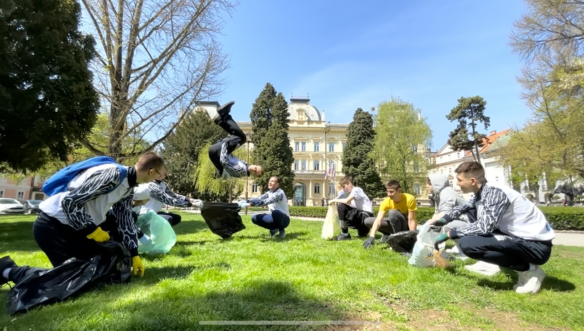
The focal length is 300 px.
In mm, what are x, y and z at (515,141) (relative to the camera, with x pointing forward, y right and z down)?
(17578, 13107, -1433)

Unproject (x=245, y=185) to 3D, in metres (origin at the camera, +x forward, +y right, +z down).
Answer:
(36.62, -5.72, 2.43)

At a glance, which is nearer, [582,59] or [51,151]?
[51,151]

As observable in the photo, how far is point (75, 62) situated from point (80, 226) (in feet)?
27.1

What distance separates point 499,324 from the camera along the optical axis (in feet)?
7.81

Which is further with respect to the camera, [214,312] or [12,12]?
[12,12]

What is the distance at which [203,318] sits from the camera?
2275mm

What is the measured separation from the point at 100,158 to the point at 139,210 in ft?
7.62

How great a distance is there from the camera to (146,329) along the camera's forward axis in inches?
83.0

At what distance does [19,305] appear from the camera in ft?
8.34

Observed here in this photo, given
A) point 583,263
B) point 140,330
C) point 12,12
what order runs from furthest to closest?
point 12,12
point 583,263
point 140,330

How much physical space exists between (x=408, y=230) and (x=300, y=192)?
4609 centimetres

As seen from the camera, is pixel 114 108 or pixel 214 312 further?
pixel 114 108

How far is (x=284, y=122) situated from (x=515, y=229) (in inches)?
1480

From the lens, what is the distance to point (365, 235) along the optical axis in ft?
23.6

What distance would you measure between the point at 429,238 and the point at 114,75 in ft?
35.8

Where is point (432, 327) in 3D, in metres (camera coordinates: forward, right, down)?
(2.30, 1.08, 1.24)

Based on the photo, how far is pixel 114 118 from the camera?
1041 centimetres

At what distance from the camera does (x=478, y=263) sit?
4.11m

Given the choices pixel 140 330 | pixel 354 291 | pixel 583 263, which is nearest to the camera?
pixel 140 330

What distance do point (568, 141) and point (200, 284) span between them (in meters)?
19.2

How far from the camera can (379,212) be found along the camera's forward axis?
5758 millimetres

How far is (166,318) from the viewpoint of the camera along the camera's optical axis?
88.7 inches
